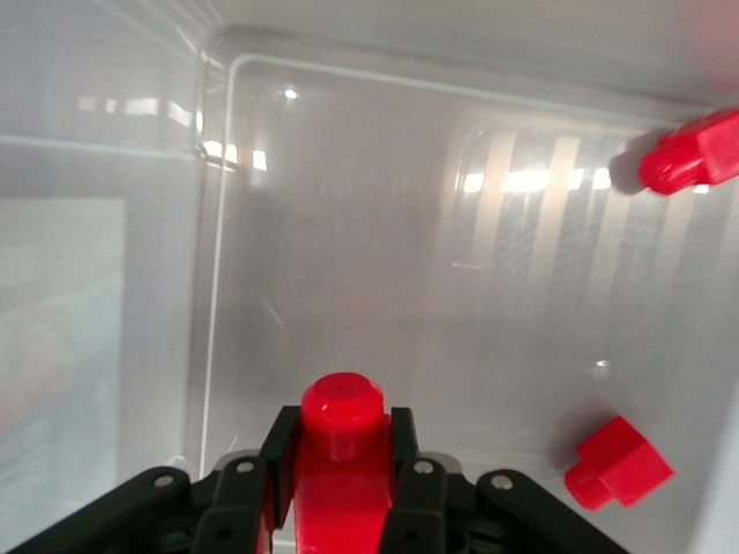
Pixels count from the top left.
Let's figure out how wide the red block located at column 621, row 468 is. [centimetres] 5.8 cm
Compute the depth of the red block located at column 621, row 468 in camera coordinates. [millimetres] 266 mm
